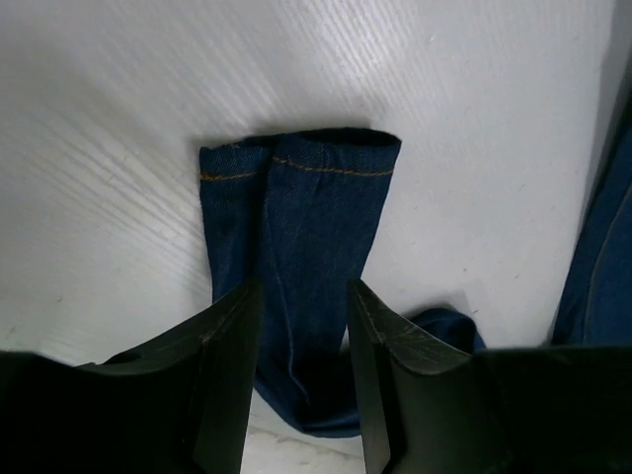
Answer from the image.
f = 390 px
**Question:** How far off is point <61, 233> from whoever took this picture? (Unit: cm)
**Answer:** 16.1 centimetres.

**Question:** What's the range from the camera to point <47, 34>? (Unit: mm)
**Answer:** Point <47, 34> sits about 121 millimetres away.

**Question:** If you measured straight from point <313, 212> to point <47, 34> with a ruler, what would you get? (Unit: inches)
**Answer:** 4.6 inches or so.

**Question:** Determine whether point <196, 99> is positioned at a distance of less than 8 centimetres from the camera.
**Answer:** No

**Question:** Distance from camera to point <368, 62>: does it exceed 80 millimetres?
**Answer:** Yes

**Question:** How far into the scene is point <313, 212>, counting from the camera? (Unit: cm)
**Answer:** 18.7 centimetres or so.

